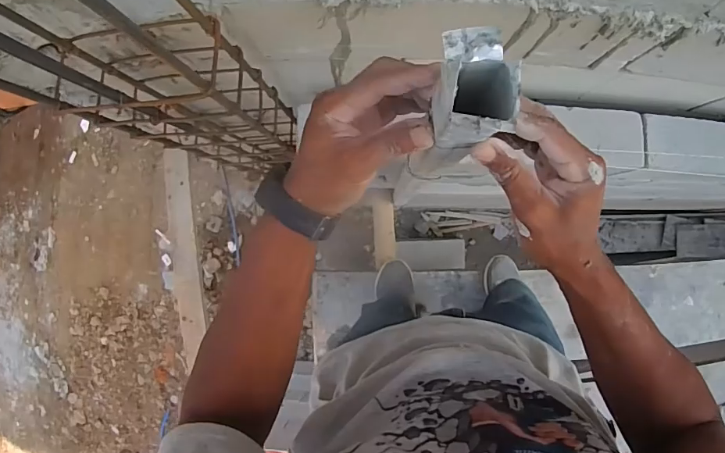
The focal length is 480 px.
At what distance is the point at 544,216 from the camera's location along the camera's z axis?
12.52 inches

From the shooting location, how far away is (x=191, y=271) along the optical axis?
101.6 centimetres

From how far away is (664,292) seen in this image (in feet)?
4.415

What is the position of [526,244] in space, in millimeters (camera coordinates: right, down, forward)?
(118, 14, 333)

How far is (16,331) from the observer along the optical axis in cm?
330.3

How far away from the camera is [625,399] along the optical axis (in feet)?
1.179

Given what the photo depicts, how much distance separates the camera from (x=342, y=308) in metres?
1.397

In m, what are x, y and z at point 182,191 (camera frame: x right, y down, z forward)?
(-0.395, -0.073, 0.999)

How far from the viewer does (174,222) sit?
1.002 m

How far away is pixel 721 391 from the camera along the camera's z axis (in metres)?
1.348

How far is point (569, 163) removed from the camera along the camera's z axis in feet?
0.994

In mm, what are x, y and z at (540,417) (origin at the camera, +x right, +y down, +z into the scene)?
(153, 168, 374)
